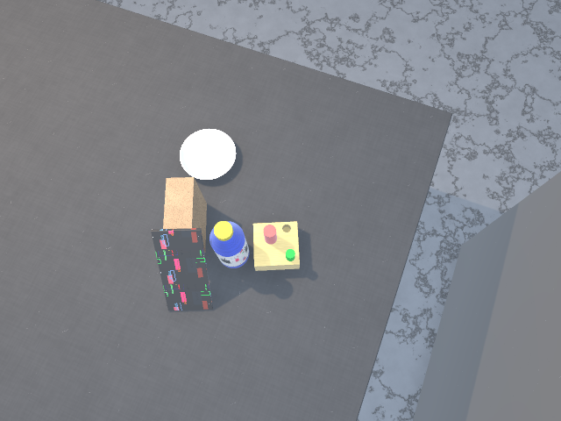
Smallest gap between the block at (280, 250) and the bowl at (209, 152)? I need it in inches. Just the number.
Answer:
4.8
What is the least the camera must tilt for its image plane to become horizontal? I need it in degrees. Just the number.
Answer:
19
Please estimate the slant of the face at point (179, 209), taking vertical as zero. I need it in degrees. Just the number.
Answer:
90
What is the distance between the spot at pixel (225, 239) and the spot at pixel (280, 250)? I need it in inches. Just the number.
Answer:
5.4
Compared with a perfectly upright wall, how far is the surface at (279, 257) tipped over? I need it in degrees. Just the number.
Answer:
90
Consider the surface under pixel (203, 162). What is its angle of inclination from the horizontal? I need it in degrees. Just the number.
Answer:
0
